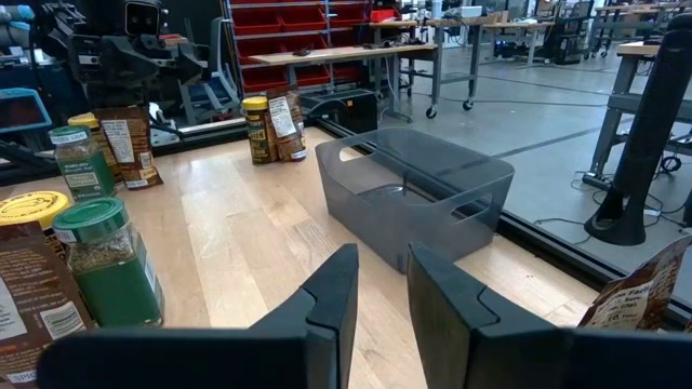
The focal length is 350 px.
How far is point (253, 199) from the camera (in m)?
0.49
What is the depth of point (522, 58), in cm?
586.5
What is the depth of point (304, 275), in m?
0.34
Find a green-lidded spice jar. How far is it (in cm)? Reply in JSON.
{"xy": [82, 165], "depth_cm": 46.5}
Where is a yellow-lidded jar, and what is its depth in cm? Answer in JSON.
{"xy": [29, 206], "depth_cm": 26.0}
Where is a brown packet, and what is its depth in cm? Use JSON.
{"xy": [123, 122], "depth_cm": 49.9}
